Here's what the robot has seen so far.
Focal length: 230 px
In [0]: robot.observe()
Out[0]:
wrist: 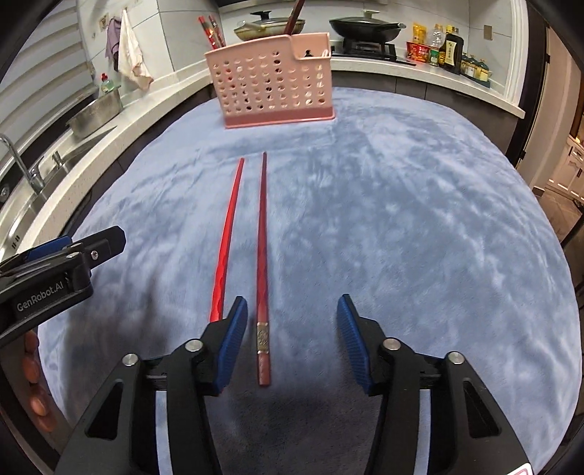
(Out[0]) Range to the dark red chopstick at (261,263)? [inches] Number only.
6.5
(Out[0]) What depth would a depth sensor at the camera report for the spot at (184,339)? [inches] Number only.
5.3
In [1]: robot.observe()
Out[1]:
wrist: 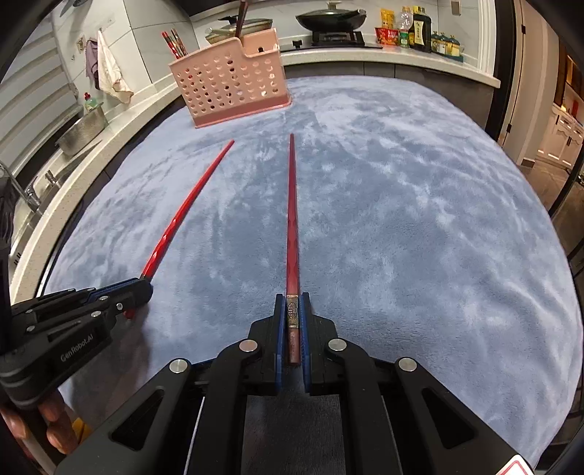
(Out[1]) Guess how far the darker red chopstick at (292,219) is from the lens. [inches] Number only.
6.7
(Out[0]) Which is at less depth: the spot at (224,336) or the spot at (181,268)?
spot at (224,336)
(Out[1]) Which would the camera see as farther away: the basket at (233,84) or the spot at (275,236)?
basket at (233,84)
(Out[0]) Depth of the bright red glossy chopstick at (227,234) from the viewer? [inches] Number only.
7.2
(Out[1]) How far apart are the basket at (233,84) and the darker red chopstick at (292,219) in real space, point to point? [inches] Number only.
11.2
